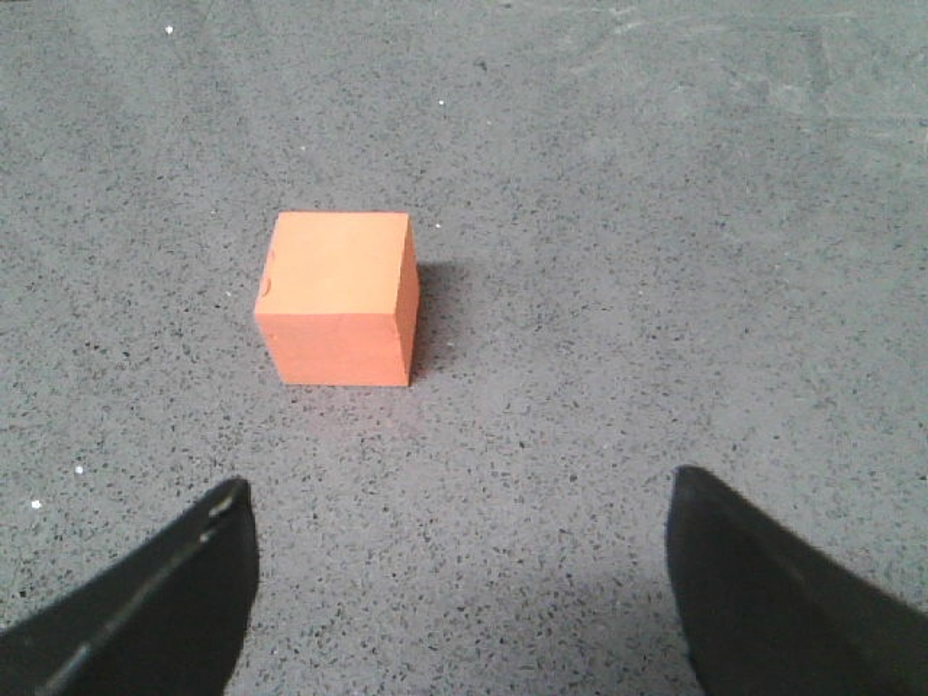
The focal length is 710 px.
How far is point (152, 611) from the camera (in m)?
0.08
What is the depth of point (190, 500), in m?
0.32
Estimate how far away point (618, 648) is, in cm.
27.6
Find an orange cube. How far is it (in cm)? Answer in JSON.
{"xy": [337, 305], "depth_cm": 30.1}
